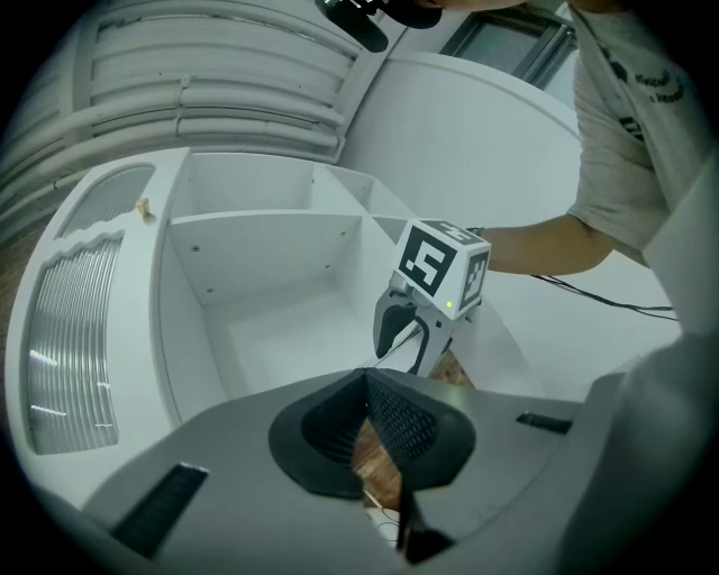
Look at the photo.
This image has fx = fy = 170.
nearer to lens (the spot at (336, 279) / the spot at (455, 315))	the spot at (455, 315)
the spot at (283, 170) depth (from camera)	45.3 cm
straight-line distance the spot at (506, 340) to the spot at (455, 315)	52.7 cm
